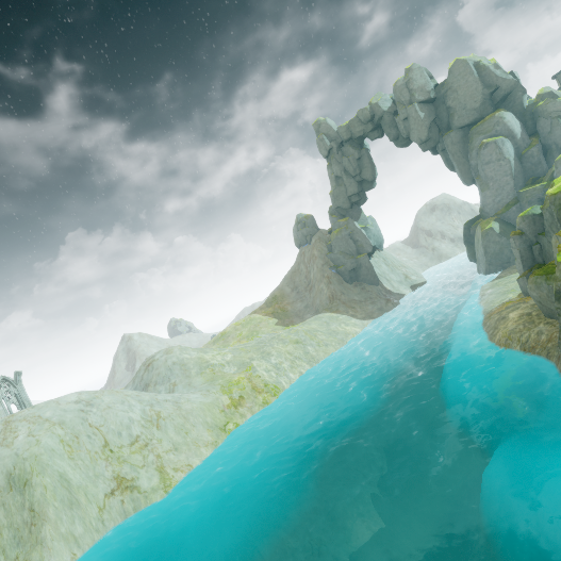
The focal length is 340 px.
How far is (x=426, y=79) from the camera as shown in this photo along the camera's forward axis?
46.1 meters

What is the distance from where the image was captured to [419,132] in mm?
46521

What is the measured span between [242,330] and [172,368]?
16.8 m

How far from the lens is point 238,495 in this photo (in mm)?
21055

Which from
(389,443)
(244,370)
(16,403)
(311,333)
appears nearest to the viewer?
(389,443)

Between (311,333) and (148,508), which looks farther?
(311,333)

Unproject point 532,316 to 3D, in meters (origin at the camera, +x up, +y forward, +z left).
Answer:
(-2.22, 20.51, -14.74)

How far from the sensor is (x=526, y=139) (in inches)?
1658

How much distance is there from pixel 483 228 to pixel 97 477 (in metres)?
45.2

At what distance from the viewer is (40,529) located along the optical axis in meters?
17.7

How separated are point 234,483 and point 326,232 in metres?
43.5

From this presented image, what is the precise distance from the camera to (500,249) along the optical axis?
39.8 meters

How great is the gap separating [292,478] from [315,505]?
8.07 ft

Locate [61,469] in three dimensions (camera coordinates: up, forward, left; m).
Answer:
(-11.68, 19.68, 13.48)

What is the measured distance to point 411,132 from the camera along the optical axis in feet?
156

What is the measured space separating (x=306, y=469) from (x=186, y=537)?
898 centimetres

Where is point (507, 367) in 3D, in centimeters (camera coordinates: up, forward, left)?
(-515, 2003, -1310)

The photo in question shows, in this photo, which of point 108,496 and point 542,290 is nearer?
point 542,290

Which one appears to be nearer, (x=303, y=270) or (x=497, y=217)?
(x=497, y=217)

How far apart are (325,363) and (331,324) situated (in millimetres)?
8165

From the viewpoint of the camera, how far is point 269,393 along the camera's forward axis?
30.5m

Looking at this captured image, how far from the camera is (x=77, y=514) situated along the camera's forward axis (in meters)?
18.7

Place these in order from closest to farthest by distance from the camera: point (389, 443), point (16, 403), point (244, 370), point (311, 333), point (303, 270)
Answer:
point (389, 443) → point (244, 370) → point (311, 333) → point (16, 403) → point (303, 270)
